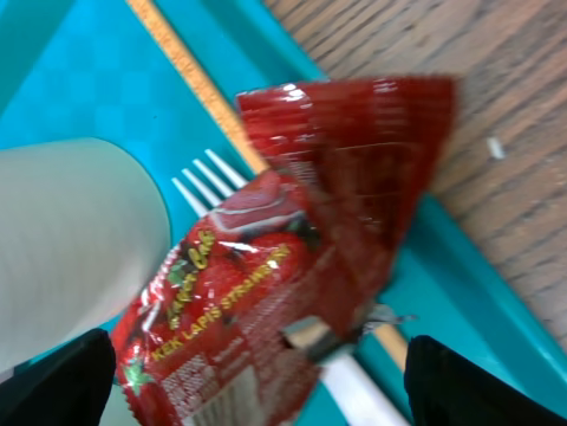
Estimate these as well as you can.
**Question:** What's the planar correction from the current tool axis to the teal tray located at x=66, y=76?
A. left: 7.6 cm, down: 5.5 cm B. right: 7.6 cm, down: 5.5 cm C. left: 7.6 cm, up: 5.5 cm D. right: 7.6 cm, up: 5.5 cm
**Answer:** C. left: 7.6 cm, up: 5.5 cm

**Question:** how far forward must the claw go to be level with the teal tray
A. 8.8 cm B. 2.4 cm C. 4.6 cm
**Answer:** A. 8.8 cm

